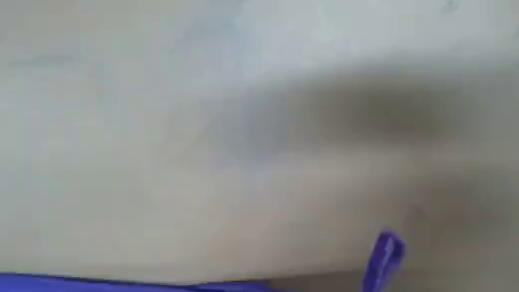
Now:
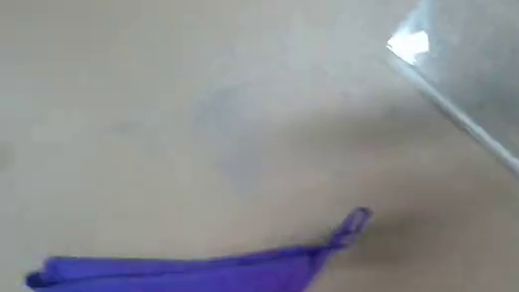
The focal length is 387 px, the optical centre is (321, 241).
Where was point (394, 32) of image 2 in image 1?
out of view
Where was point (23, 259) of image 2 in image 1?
out of view
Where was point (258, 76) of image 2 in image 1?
out of view
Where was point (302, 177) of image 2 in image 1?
[355, 160]
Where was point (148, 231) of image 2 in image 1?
[102, 238]
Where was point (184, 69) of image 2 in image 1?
out of view
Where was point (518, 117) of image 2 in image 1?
out of view
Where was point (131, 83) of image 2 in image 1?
out of view
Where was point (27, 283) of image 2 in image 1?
out of view
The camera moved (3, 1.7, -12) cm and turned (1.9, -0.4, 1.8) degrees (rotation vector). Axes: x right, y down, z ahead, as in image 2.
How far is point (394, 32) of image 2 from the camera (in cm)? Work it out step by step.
Match in image 1: out of view, so can't triangulate
Depth ≈ 25.3 cm
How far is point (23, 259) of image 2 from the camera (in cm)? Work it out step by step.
Match in image 1: out of view, so can't triangulate
Depth ≈ 35.7 cm
